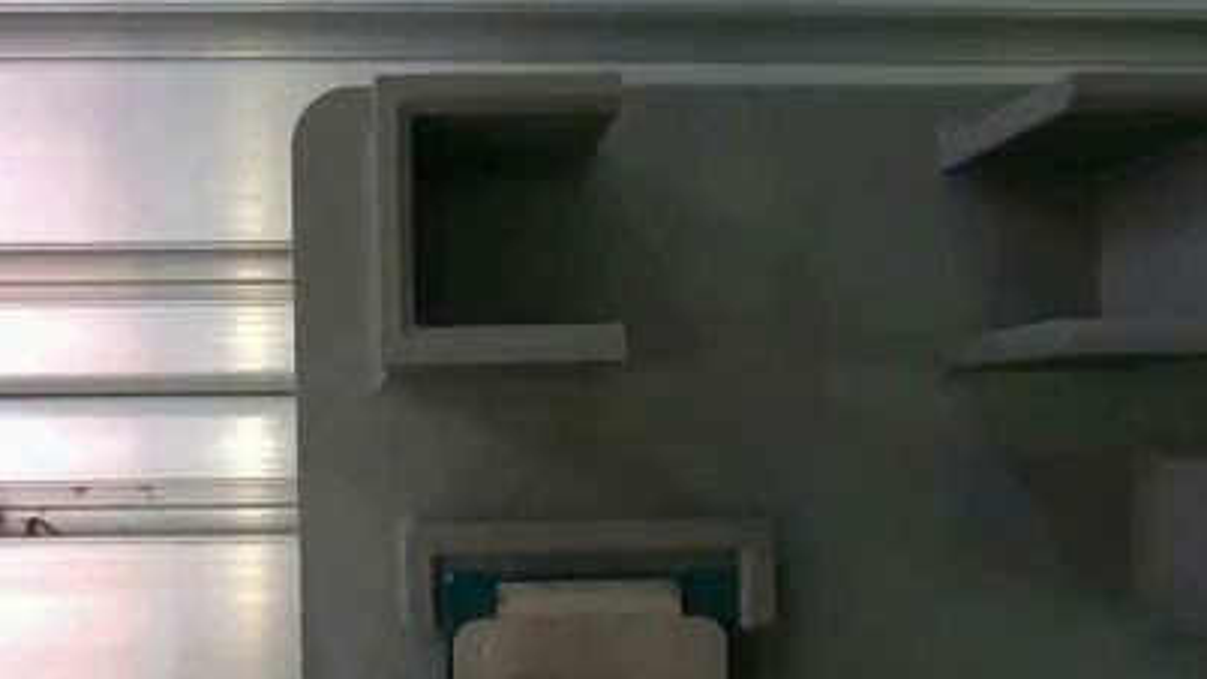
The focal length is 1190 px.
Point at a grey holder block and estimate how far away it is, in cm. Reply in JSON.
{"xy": [1136, 196], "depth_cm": 18.5}
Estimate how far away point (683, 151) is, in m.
0.194
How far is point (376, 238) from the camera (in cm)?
15.7
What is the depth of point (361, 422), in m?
0.194
